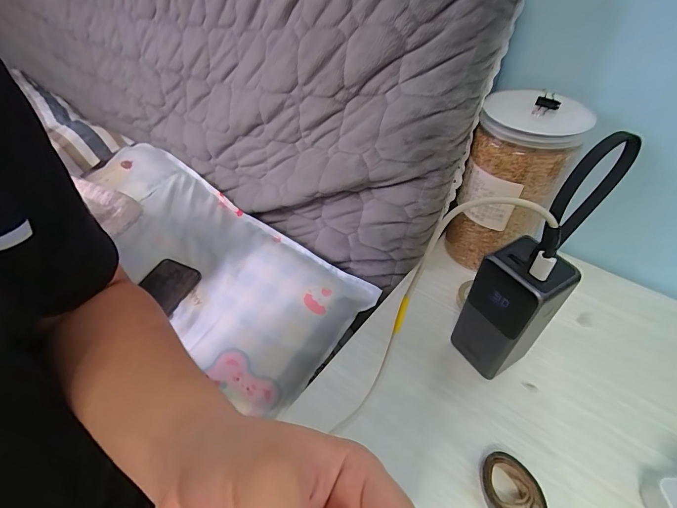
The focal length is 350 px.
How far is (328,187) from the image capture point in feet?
1.379

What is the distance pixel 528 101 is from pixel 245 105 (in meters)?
0.344

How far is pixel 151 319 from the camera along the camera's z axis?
0.269 metres

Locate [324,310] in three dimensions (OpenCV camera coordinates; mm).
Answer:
(-17, 67, 419)

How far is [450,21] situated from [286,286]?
0.316m

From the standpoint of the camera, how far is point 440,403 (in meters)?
0.316

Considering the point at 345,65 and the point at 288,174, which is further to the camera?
the point at 288,174

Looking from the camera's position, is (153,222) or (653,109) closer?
(653,109)

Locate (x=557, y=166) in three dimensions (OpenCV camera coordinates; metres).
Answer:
(0.197, -0.078, 0.315)

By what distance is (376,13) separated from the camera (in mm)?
333

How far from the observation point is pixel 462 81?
12.20 inches

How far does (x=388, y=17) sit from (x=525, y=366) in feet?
1.151

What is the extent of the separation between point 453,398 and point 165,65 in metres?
0.644

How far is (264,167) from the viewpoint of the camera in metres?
0.526

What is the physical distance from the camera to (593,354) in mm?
357

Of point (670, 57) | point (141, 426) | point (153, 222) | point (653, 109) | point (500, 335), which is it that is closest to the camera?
point (141, 426)

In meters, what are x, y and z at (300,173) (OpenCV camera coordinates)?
(-0.051, -0.106, 0.463)

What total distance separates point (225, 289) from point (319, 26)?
12.82 inches

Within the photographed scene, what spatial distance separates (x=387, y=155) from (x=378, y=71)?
0.266 ft

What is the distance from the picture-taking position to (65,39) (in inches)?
31.24

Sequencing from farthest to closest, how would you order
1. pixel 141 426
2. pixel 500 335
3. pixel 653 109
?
pixel 653 109, pixel 500 335, pixel 141 426

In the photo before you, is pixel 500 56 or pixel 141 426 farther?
pixel 500 56

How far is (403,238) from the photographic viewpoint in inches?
16.14
